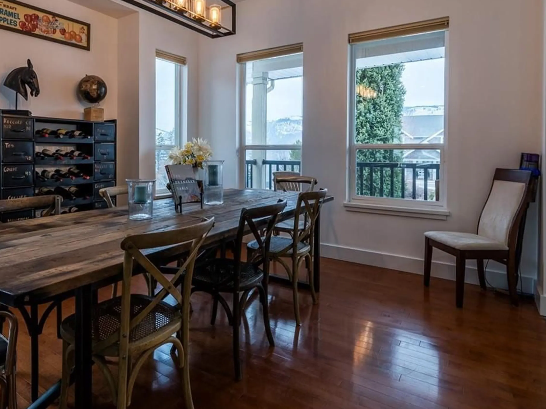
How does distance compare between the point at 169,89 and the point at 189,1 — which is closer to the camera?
the point at 189,1

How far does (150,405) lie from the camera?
5.73 feet

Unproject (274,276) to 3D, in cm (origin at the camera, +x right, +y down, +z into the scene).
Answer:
(-4, 63, 358)

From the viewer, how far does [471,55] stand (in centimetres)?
352

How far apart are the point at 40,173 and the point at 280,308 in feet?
8.24

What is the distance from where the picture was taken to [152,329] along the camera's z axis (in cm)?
154

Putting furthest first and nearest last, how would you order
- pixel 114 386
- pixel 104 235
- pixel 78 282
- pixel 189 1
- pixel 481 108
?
1. pixel 481 108
2. pixel 189 1
3. pixel 104 235
4. pixel 114 386
5. pixel 78 282

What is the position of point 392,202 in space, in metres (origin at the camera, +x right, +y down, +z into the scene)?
(1.14, -0.07, 4.07)

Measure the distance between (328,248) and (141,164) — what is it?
2.31 m

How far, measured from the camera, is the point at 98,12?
12.0ft

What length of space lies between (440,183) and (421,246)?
0.63 metres

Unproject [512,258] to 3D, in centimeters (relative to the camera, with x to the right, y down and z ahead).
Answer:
(172, 35, 326)

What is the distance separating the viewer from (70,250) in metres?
1.38

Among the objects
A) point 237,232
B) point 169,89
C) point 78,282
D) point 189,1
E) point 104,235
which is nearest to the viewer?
point 78,282

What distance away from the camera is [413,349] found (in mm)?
2505

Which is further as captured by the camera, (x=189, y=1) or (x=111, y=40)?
(x=111, y=40)

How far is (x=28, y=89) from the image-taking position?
119 inches

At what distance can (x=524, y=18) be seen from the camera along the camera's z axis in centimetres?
331

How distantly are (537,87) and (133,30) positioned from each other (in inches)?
152

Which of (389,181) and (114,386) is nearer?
(114,386)

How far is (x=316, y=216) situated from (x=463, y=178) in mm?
1672

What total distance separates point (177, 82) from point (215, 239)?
349 centimetres

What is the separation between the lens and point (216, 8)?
268 centimetres
